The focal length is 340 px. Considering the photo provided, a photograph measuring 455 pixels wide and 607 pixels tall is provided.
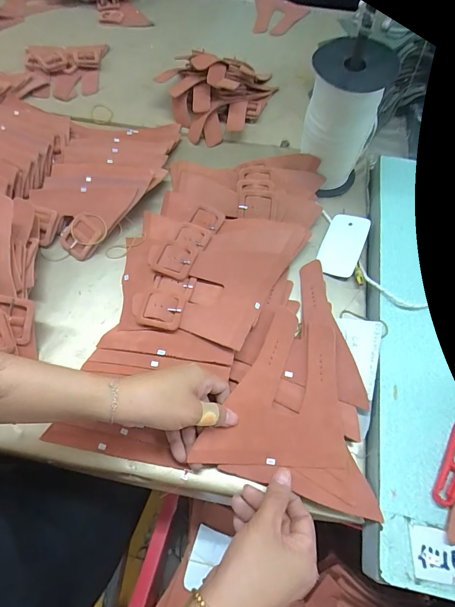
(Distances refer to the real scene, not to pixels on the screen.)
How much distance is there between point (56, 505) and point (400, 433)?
0.415 meters

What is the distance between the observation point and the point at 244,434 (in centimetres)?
34.8

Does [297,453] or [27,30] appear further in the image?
[27,30]

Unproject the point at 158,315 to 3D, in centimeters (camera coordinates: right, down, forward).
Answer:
(-7.9, 1.4, 39.1)

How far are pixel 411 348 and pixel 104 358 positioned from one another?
347 mm

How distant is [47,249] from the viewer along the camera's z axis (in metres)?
0.471

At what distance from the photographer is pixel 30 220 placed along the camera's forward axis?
0.461 metres

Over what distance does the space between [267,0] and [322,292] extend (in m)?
0.830

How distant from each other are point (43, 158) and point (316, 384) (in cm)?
51.2

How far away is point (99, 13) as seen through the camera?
740 millimetres

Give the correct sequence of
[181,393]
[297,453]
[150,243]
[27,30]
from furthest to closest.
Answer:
[27,30], [150,243], [297,453], [181,393]

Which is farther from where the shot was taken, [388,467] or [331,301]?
[331,301]

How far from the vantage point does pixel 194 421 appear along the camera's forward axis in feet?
1.017

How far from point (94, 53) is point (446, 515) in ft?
2.887

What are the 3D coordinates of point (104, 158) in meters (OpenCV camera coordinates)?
(-0.182, -0.216, 0.504)

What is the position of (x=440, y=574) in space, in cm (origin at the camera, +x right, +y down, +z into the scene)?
(18.2, 23.2, 29.1)

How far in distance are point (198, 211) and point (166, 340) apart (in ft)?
0.613

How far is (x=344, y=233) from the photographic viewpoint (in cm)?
47.8

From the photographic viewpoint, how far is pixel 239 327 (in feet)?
1.276

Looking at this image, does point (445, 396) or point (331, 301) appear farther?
point (331, 301)

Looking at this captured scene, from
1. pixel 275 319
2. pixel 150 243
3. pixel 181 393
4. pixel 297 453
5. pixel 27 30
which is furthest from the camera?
pixel 27 30

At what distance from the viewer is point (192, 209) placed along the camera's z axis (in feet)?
1.602

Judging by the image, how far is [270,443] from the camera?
1.141ft
